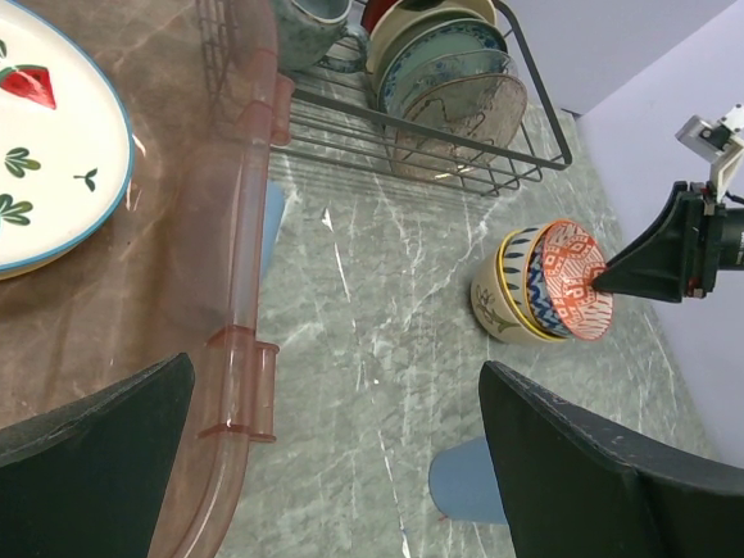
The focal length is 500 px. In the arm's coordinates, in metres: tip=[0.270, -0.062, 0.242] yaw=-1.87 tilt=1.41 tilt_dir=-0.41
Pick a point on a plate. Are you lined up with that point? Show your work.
Plate: at (3, 140)
Where the gripper would land, going straight down: (245, 426)
Gap right in the image ~ -0.139 m
Gap up in the image ~ 0.178 m
Image right, in the arm's axes = (cos(yaw), sin(yaw)) = (cos(-1.87), sin(-1.87)) = (-0.295, -0.956)
Image up, in the arm's axes = (-sin(yaw), cos(yaw)) = (0.956, -0.295)
Move = gap right * image right + gap up * image up = -0.139 * (-0.295, -0.956) + 0.178 * (0.956, -0.295) = (0.211, 0.080) m
New position = tip + move = (0.270, -0.062) + (0.211, 0.080) = (0.481, 0.018) m
Distance to move = sqrt(0.211**2 + 0.080**2) = 0.226 m
Lined up (within 0.02 m)? 0.226 >= 0.02, so no
